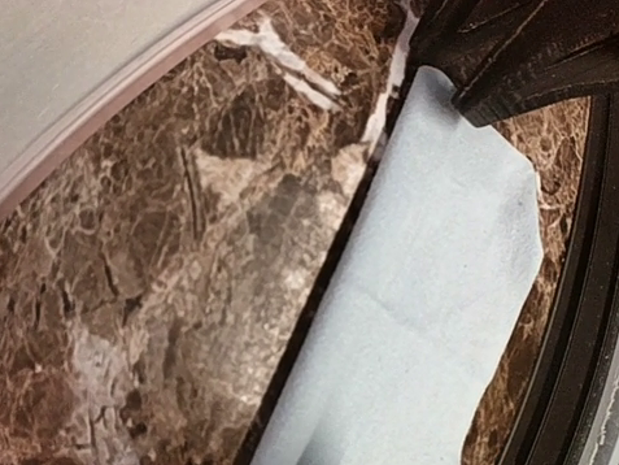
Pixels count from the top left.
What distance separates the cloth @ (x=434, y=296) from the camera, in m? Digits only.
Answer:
0.125
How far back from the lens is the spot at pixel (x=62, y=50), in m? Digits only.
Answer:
0.088
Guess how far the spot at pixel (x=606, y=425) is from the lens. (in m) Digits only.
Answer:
0.162
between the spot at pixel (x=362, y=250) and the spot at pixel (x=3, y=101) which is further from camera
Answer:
spot at pixel (x=362, y=250)
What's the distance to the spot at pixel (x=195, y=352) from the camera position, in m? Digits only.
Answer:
0.097
